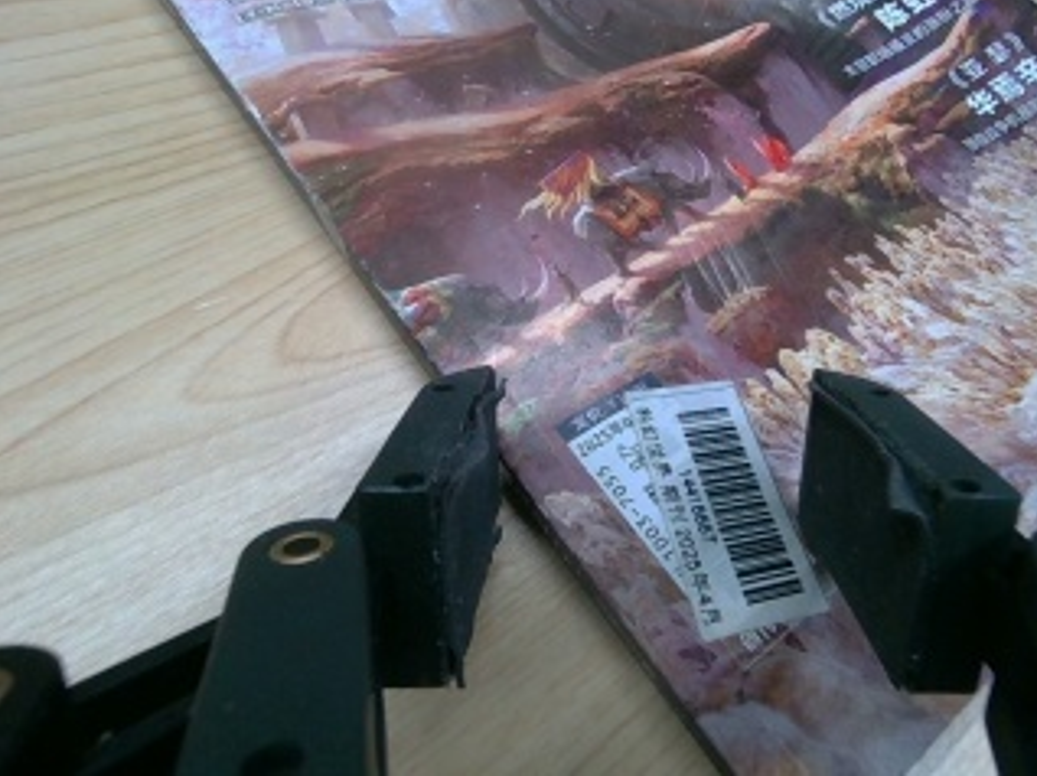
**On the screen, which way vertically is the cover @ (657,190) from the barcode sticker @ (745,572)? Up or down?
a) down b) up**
b

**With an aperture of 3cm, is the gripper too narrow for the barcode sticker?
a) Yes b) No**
b

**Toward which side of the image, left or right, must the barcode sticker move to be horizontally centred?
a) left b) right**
a

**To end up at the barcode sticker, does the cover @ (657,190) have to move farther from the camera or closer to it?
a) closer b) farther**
a

